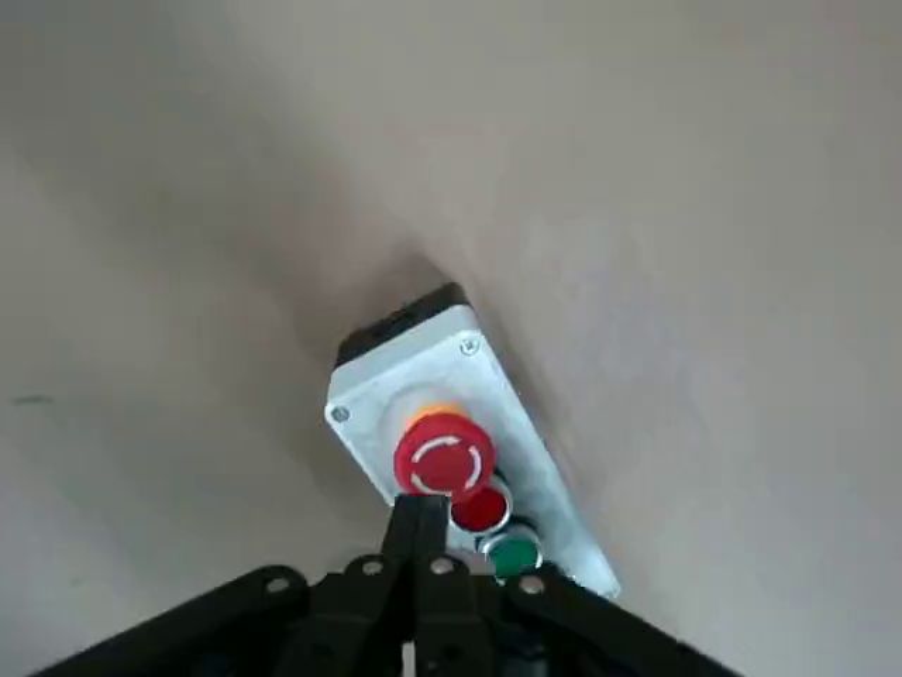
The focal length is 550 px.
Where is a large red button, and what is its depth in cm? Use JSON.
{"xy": [443, 454], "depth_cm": 20.5}
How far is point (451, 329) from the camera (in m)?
0.216
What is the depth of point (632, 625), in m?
0.091
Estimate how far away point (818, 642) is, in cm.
40.9
